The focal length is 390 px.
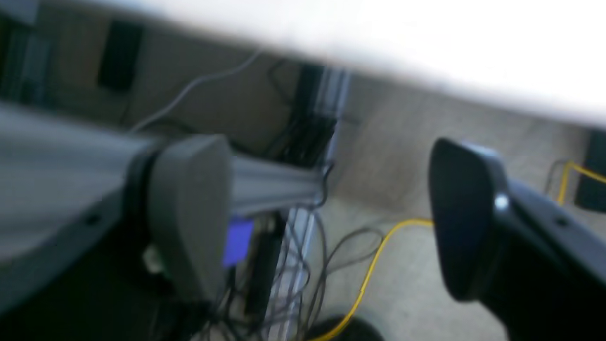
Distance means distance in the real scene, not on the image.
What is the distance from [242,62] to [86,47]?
43.1 cm

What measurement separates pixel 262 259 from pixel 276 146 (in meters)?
0.274

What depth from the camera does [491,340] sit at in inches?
33.21

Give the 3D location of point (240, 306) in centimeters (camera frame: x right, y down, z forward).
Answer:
(-14.6, 32.0, 90.6)

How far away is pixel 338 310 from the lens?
35.37 inches

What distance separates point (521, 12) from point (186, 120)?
36.72 inches

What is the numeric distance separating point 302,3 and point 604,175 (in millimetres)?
939

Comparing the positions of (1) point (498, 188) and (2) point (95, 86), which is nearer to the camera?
(1) point (498, 188)

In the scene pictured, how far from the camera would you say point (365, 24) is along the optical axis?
16.6 centimetres

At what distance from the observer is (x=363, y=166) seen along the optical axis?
2.967 ft

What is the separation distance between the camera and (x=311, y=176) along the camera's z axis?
780mm

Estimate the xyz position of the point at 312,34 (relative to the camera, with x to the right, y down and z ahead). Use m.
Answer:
(0.005, -0.059, 0.170)

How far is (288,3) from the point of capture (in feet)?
0.563

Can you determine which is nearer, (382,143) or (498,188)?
(498,188)

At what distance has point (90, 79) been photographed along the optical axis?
3.467ft

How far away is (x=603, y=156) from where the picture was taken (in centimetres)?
81.5

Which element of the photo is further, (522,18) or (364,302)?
(364,302)
